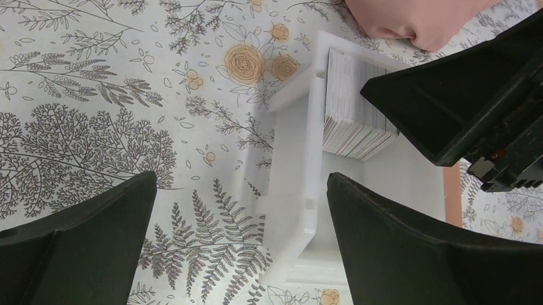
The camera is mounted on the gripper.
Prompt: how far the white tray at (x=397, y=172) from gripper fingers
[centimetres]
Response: My estimate: 18.5 centimetres.

